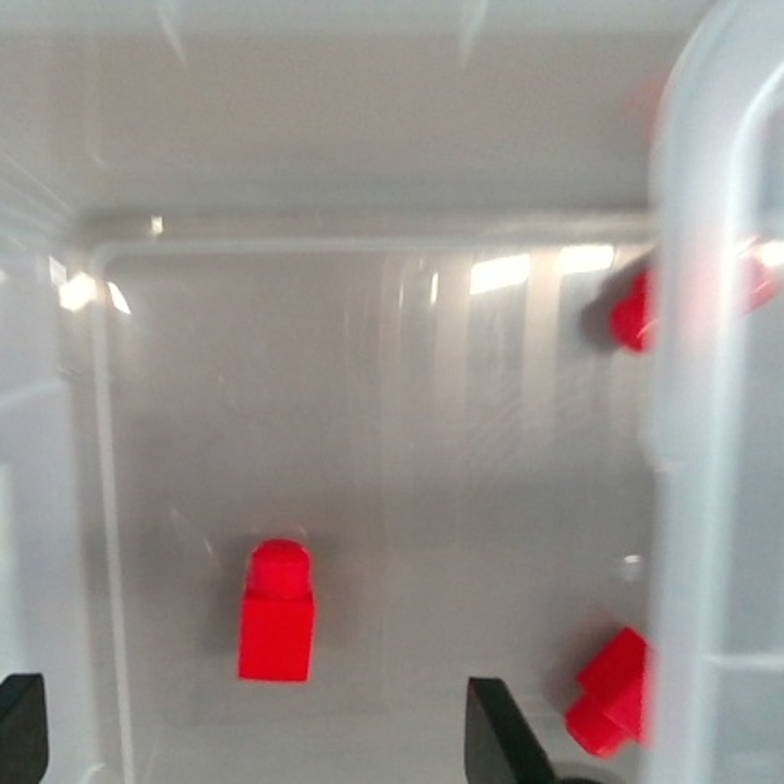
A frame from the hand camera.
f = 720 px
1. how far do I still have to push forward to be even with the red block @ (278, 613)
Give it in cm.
Still 13.6 centimeters.
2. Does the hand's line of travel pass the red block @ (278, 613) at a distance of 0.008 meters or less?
Nope.
